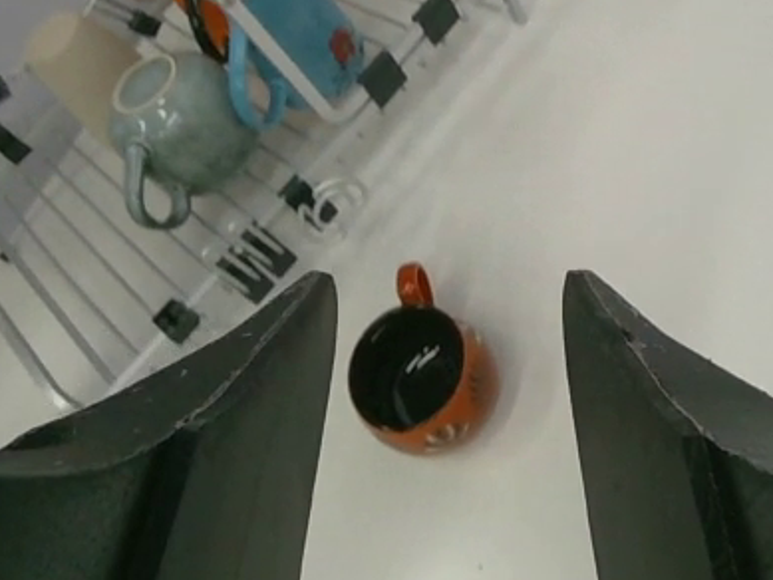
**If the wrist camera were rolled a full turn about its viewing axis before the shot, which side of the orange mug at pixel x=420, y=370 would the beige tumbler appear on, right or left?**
Left.

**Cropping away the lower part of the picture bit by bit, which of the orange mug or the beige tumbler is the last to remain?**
The beige tumbler.

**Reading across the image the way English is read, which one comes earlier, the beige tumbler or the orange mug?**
The beige tumbler.

